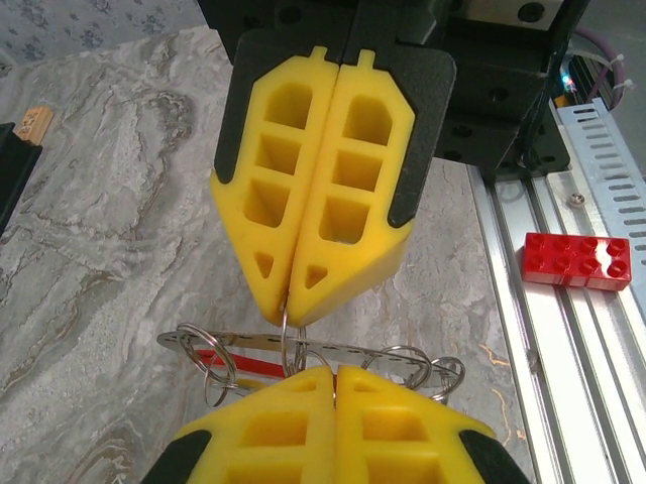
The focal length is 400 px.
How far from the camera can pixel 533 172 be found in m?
0.329

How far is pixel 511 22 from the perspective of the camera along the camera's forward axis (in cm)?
10.1

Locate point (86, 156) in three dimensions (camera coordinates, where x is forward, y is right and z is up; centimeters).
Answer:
(47.1, -29.0, 10.3)

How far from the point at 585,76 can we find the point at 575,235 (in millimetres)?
181

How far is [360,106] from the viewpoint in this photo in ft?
0.302

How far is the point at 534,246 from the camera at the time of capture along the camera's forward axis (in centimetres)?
28.3

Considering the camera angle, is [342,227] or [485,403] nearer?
[342,227]

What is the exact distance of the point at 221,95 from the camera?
474 millimetres

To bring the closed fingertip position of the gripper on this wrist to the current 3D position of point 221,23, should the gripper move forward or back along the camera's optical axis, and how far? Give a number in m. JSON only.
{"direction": "forward", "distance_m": 0.025}

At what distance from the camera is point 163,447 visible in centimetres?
28.8

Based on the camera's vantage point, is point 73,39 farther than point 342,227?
Yes

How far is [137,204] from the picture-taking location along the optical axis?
1.357 feet

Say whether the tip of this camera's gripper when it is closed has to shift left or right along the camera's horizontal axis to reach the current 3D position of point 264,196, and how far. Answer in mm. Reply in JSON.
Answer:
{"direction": "left", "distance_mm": 17}

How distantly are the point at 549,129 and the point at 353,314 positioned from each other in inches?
9.24

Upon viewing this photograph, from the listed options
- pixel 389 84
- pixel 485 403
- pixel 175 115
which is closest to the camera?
pixel 389 84

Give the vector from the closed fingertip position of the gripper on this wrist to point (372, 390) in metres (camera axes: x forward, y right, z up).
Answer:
(-0.016, 0.008, 0.006)

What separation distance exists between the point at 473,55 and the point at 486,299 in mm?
219

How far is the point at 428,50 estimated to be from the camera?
8.7 centimetres

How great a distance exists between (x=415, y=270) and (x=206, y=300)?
17.8cm

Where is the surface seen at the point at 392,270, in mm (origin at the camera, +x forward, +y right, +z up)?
(107, 17, -8)

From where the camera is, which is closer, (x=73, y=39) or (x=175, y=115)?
(x=175, y=115)

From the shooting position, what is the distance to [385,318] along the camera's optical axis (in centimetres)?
30.1

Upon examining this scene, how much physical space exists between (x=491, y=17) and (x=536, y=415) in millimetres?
243

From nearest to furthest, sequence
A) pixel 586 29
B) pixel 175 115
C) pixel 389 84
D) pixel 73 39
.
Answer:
pixel 389 84 < pixel 586 29 < pixel 175 115 < pixel 73 39

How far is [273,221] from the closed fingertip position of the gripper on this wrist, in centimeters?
4.7

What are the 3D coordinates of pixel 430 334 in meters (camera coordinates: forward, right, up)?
(0.289, 0.075, -0.067)

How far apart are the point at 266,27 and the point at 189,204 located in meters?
0.310
